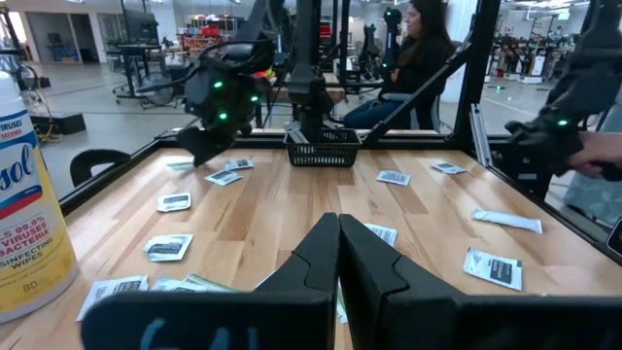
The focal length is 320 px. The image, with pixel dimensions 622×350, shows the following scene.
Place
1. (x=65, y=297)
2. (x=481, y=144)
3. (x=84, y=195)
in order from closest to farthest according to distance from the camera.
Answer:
(x=65, y=297) → (x=84, y=195) → (x=481, y=144)

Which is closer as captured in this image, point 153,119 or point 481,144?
point 481,144

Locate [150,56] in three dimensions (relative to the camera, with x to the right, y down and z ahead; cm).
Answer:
(-194.0, -143.8, 370.7)

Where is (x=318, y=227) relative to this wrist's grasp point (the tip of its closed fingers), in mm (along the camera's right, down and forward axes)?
(-9, -4, -17)

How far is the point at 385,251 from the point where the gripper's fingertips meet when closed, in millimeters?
34

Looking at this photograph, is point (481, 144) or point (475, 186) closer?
point (475, 186)

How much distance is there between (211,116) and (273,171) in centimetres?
15.6

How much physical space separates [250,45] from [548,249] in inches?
20.66

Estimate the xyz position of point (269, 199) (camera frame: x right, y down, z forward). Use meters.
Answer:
(-0.071, 0.035, 0.512)

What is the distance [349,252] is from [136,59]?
441.0 cm

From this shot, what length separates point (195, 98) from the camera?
52.4 centimetres

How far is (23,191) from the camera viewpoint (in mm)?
270

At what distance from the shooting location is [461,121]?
28.68 inches

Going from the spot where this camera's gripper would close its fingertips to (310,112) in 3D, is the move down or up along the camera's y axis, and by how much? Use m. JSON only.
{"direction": "up", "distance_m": 0.166}

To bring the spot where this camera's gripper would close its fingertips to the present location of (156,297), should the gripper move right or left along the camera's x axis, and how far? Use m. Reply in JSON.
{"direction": "left", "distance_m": 0.027}

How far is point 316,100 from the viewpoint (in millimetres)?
697

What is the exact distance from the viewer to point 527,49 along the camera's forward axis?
4094mm

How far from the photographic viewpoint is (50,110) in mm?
3218

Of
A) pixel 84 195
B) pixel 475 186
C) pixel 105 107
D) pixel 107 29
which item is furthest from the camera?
pixel 107 29

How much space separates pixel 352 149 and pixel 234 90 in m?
0.253

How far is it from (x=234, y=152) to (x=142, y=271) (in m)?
0.401

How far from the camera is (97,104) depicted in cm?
360.0

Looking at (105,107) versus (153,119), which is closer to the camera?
(153,119)

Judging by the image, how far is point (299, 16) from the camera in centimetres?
61.9

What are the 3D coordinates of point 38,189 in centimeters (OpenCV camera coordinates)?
(-25.0, 1.0, 28.3)

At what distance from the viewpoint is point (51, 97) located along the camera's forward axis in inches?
142.09

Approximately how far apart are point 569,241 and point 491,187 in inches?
6.59
